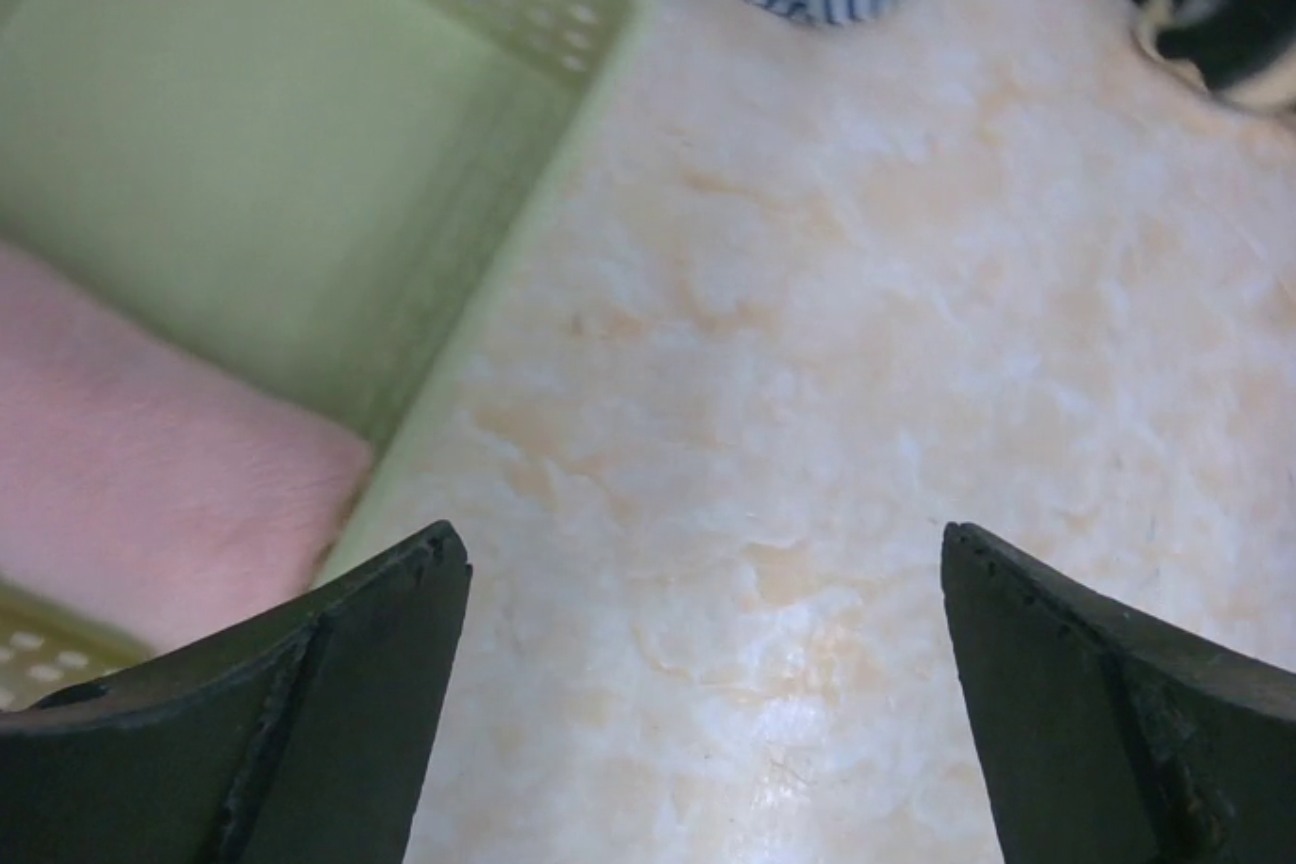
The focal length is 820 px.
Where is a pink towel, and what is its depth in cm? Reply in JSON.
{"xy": [138, 486], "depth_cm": 22.6}
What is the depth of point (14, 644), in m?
0.257
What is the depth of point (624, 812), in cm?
32.5
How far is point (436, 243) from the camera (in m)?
0.318
